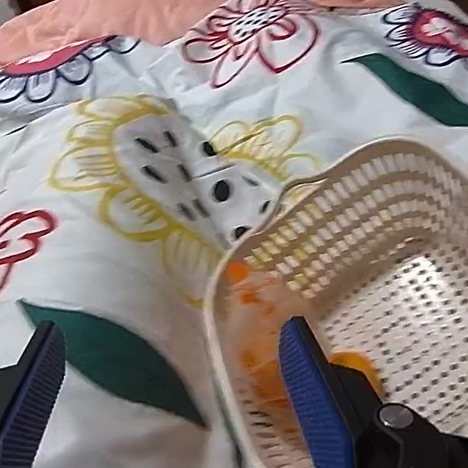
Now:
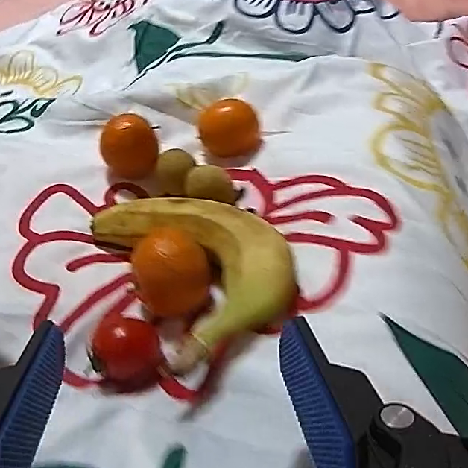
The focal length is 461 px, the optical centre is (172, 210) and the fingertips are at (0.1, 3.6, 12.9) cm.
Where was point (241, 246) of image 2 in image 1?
out of view
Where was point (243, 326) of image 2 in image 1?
out of view
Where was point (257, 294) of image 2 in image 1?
out of view
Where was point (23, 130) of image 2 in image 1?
out of view
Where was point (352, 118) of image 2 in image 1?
[44, 157]
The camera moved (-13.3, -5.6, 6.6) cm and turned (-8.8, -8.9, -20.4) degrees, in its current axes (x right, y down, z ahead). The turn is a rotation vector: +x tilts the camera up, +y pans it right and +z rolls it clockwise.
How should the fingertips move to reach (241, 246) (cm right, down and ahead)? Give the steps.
Same point in image 1: out of view, so can't triangulate
Depth by eye ≈ 20.0 cm
Right of the camera = (x - centre x) * depth / focal length = (241 - 172) * 20.0 / 461 = 3.0 cm
Down from the camera = (y - centre y) * depth / focal length = (246 - 210) * 20.0 / 461 = 1.6 cm
Offset = (right, down, depth) - fingertips = (3.0, 1.6, 20.0) - (0.1, 3.6, 12.9) = (2.9, -2.0, 7.1) cm
If I closed now, would that point be between the fingertips? no
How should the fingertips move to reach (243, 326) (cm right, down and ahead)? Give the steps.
Same point in image 1: out of view, so can't triangulate
Depth by eye ≈ 17.5 cm
Right of the camera ≈ 2.8 cm
Down from the camera ≈ 4.6 cm
Offset = (right, down, depth) - fingertips = (2.8, 4.6, 17.5) - (0.1, 3.6, 12.9) = (2.7, 1.0, 4.6) cm
If I closed now, would that point be between the fingertips? no
